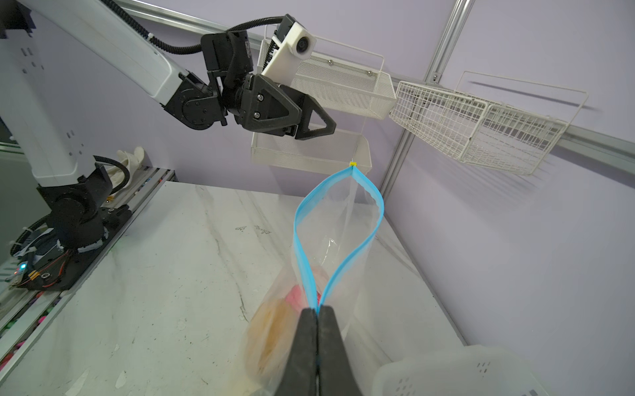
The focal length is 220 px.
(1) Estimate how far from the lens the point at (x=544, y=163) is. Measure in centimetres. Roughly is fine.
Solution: 38
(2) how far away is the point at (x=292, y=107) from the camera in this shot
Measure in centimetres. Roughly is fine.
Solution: 26
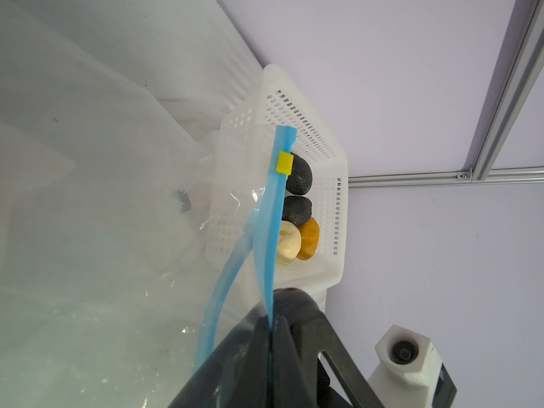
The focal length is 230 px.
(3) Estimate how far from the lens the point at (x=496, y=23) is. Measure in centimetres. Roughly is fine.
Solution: 32
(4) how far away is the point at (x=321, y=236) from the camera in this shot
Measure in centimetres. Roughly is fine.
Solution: 52
